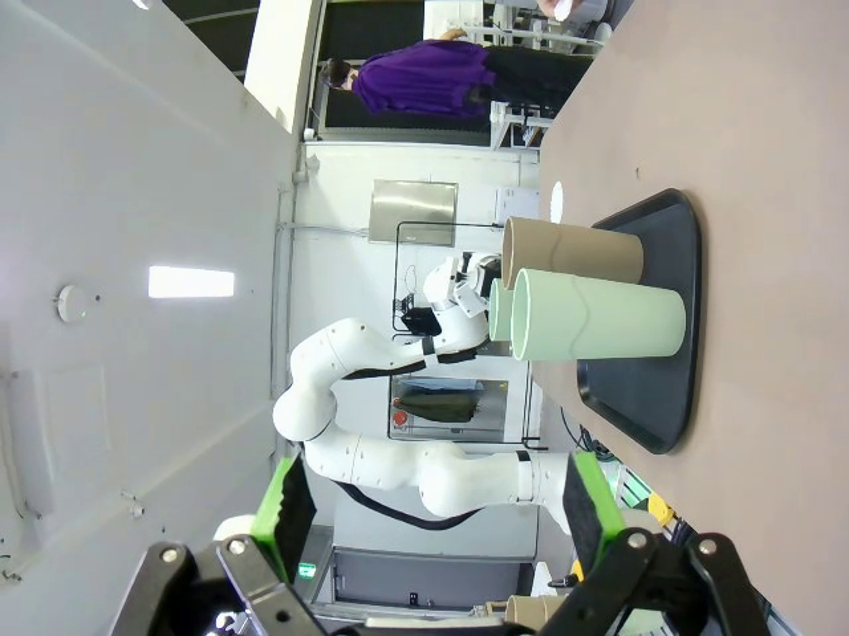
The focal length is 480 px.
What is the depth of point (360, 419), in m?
4.350
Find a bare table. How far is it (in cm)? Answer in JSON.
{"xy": [755, 174], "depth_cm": 29.5}
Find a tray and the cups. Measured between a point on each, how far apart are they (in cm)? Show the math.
Tray: pixel (633, 395), depth ~ 52.4 cm
Cups: pixel (597, 319), depth ~ 40.4 cm
Offset in the image plane ~ 12.3 cm
Depth offset = 52.4 - 40.4 = 12.0 cm
Distance = sqrt(offset in the image plane**2 + depth offset**2) = sqrt(12.3**2 + 12.0**2) = 17.2 cm
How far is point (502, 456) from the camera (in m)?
0.961
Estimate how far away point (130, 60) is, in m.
1.808
